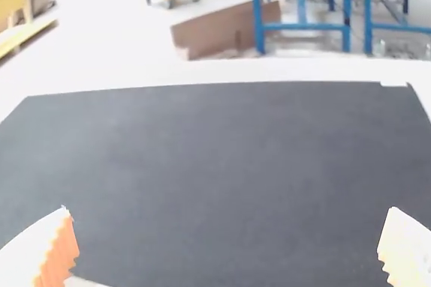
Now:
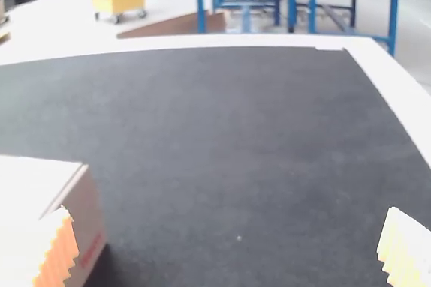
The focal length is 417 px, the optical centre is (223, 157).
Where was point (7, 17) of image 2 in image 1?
[53, 2]
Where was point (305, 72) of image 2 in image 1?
[370, 121]
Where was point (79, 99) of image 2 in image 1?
[141, 154]
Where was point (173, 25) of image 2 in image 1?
[228, 16]
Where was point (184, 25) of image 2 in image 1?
[239, 16]
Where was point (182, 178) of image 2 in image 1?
[253, 274]
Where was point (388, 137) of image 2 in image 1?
out of view
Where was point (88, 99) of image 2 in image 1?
[151, 155]
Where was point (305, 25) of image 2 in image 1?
[359, 11]
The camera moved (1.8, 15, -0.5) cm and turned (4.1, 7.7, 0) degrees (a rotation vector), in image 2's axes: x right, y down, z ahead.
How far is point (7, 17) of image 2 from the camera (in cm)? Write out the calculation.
In image 1: (53, 2)
Lens distortion: too large to triangulate
Depth by eye ≈ 516.0 cm
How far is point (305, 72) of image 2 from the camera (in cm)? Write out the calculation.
In image 1: (370, 121)
Lens distortion: too large to triangulate
Depth by eye ≈ 77.9 cm
